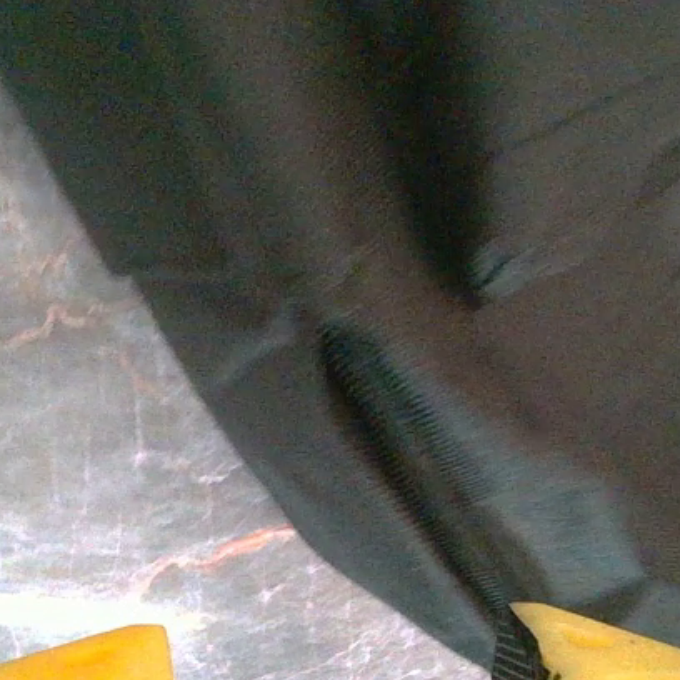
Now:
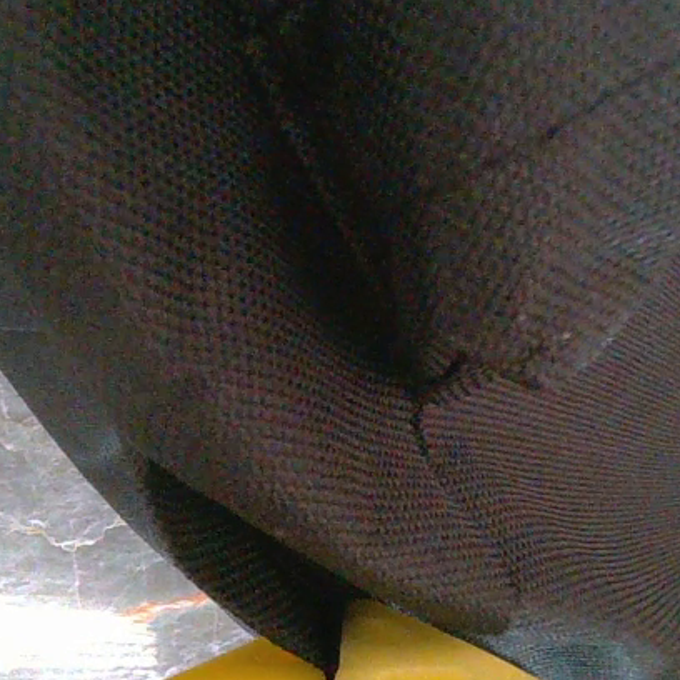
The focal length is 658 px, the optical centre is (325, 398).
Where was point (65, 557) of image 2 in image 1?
[202, 490]
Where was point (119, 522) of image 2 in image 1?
[241, 462]
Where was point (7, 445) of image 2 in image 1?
[162, 400]
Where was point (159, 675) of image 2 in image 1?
[268, 591]
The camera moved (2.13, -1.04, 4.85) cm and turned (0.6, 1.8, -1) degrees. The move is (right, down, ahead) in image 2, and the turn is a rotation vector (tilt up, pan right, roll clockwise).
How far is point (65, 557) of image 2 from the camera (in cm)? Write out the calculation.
Match in image 1: (202, 490)
Lens distortion: small
Corrected for the turn = (202, 490) rotated by (-0.6, -1.8, 1) degrees = (179, 495)
Parallax in x = 179 - 65 = 114 px
Pixels from centre = 179 - 325 = -146 px
Depth = (focal length * move right - pixels from centre * move ahead) / parallax = (658 * 2.13 - (-146) * 4.85) / 114 = (1401.54 - (-708.1)) / 114 = 2109.64 / 114 = 18.5 cm
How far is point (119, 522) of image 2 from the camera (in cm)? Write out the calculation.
Match in image 1: (241, 462)
Lens distortion: small
Corrected for the turn = (241, 462) rotated by (-0.6, -1.8, 1) degrees = (219, 468)
Parallax in x = 219 - 119 = 100 px
Pixels from centre = 219 - 325 = -106 px
Depth = (focal length * move right - pixels from centre * move ahead) / parallax = (658 * 2.13 - (-106) * 4.85) / 100 = (1401.54 - (-514.1)) / 100 = 1915.64 / 100 = 19.2 cm
